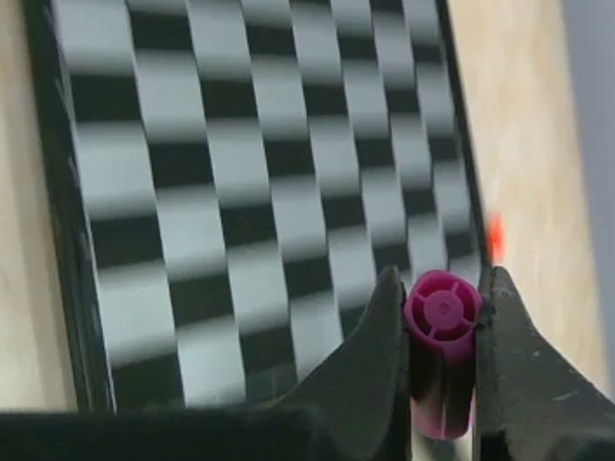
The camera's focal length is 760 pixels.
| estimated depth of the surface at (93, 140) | 39.2 cm |
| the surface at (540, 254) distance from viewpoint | 64.6 cm |
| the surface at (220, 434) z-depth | 3.7 cm |
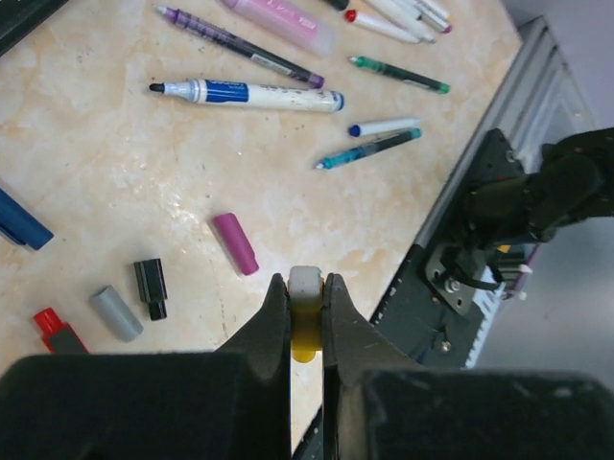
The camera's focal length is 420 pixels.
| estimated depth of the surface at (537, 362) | 3.4 cm |
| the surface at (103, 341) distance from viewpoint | 21.8 cm |
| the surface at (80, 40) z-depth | 22.2 cm |
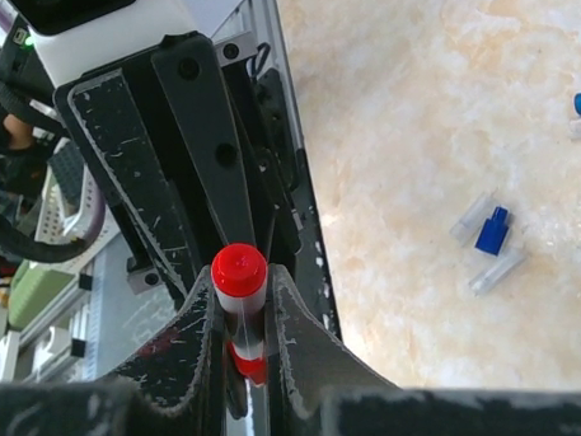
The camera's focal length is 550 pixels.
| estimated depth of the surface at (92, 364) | 82.4 cm |
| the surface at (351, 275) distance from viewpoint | 49.6 cm |
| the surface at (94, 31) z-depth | 19.9 cm |
